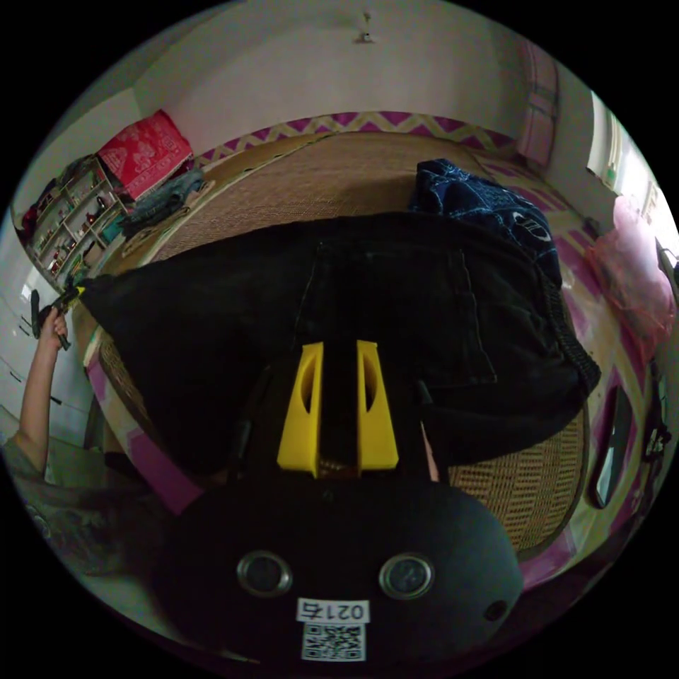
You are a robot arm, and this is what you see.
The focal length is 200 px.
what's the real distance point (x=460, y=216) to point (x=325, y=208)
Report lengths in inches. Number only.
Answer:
11.2
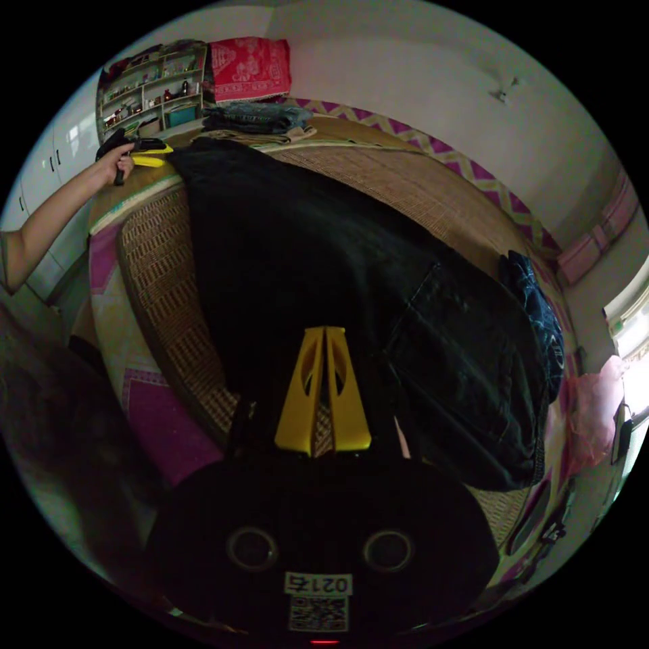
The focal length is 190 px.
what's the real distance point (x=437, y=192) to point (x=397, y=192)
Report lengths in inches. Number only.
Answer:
12.7
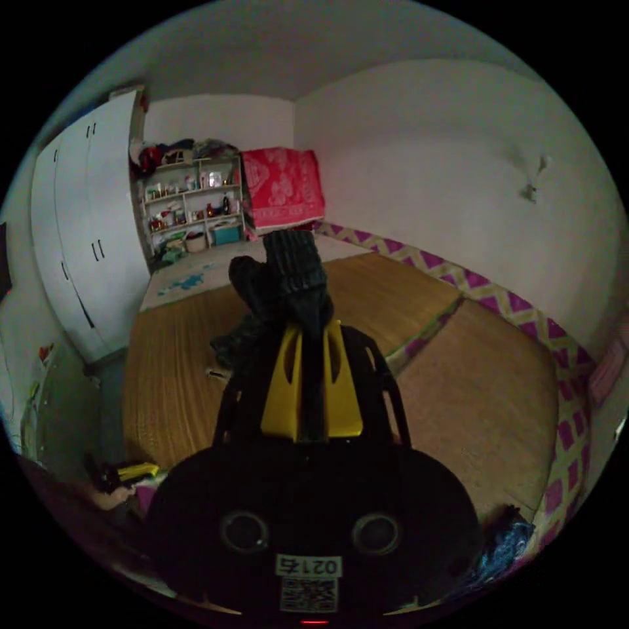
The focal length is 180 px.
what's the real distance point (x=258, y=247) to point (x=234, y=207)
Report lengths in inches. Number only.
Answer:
31.6
